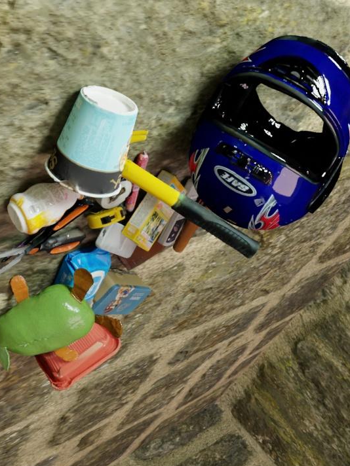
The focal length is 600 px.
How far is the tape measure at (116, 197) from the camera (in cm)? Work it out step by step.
Edge pixels: (101, 206), (132, 184)
Physical size parallel to the image plane ≈ 6.3 cm
Size in the image = sqrt((132 - 101)^2 + (206 - 184)^2) = 38 px
Distance = focal length * physical size / size in the image = 600 * 6.3 / 38 = 99.5 cm
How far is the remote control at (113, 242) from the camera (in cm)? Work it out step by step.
Edge pixels: (100, 231), (135, 248)
Physical size parallel to the image plane ≈ 7.2 cm
Size in the image = sqrt((135 - 100)^2 + (248 - 231)^2) = 39 px
Distance = focal length * physical size / size in the image = 600 * 7.2 / 39 = 110.8 cm
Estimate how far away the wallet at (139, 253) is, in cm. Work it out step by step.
Edge pixels: (122, 265), (159, 242)
Physical size parallel to the image plane ≈ 8.8 cm
Size in the image = sqrt((159 - 122)^2 + (265 - 242)^2) = 44 px
Distance = focal length * physical size / size in the image = 600 * 8.8 / 44 = 120.0 cm
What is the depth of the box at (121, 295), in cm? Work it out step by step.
Edge pixels: (96, 292), (150, 292)
Physical size parallel to the image plane ≈ 11.7 cm
Size in the image = 150 - 96 = 54 px
Distance = focal length * physical size / size in the image = 600 * 11.7 / 54 = 130.0 cm
